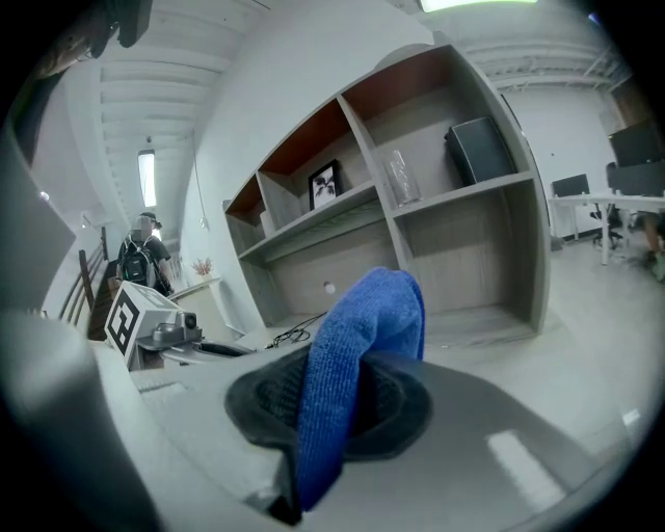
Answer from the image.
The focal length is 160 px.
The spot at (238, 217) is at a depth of 655 mm.
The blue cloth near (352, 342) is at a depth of 80 mm.
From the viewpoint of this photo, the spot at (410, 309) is 99 mm away.
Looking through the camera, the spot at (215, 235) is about 1268 mm away.
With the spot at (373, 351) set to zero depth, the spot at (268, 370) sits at -24 mm.
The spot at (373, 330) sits 86 mm from the camera.
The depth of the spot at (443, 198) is 204 mm.
